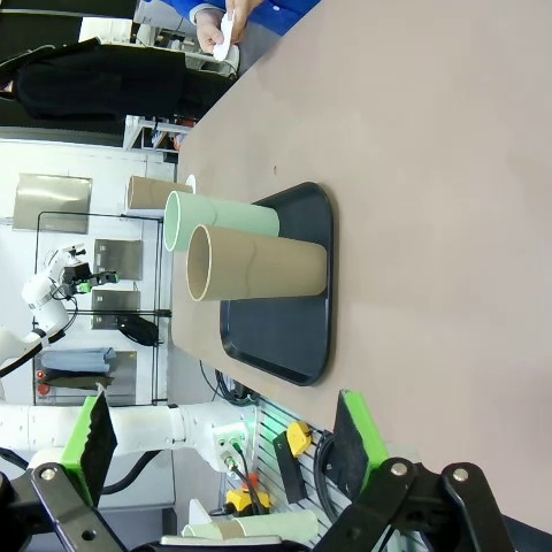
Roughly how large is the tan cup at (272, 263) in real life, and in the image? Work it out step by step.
Real size ≈ 16.6 cm
Edge pixels: (188, 263), (327, 263)
Apparent size = 327 - 188 = 139 px
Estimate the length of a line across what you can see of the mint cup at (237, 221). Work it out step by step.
Real size ≈ 16.9 cm
Edge pixels: (165, 221), (278, 221)
Apparent size = 278 - 165 = 113 px
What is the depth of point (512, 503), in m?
0.23
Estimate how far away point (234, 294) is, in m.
0.45
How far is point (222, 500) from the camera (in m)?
1.15
